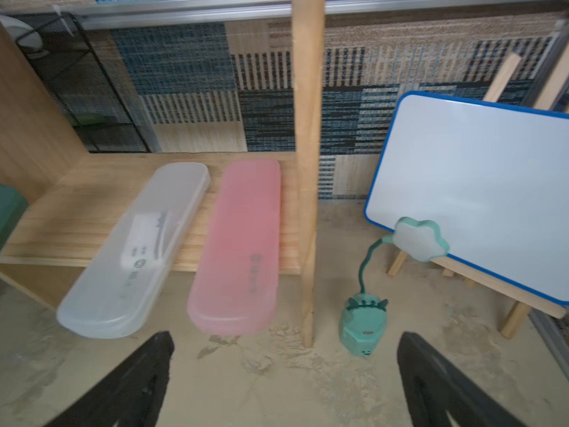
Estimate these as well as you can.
Q1. Distance from the jaw tips to the teal toy along the approach axis?
A) 13cm
B) 8cm
A1. A) 13cm

Q2. Distance the end effector must still advance to draw even with the blue-framed whiteboard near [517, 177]?
A) 24cm
B) 15cm
A2. A) 24cm

Q3. For alignment with the teal toy, would you move the gripper left or right?
A) left
B) right
A3. B) right

Q4. What's the sideways correction so the jaws line up with the blue-framed whiteboard?
A) 30cm to the left
B) 30cm to the right
A4. B) 30cm to the right

